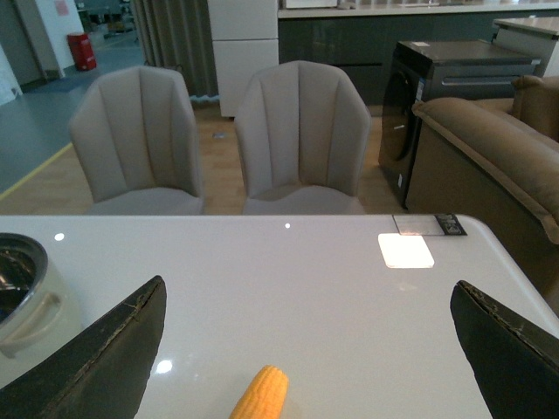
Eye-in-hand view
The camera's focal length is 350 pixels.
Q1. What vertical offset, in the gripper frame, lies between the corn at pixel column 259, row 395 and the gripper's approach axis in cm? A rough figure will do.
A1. 29 down

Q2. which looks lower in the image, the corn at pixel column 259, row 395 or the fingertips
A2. the corn at pixel column 259, row 395

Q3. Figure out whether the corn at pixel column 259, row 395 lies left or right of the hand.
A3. left

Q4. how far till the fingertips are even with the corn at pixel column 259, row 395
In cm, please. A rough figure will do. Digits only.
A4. 15

